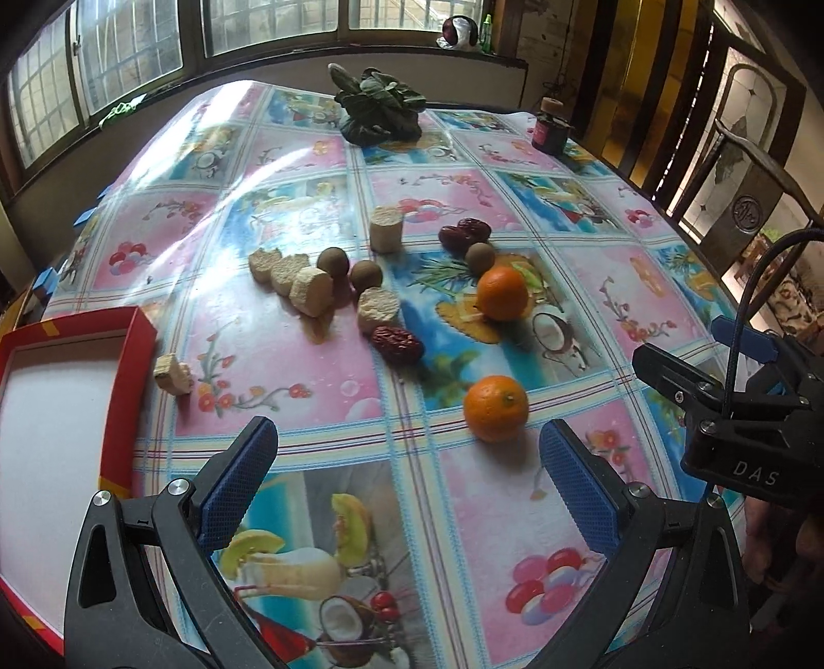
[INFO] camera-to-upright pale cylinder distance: 21.7 cm
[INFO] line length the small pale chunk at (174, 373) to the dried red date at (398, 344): 13.2 cm
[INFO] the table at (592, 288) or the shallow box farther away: the table
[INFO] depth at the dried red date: 17.1 cm
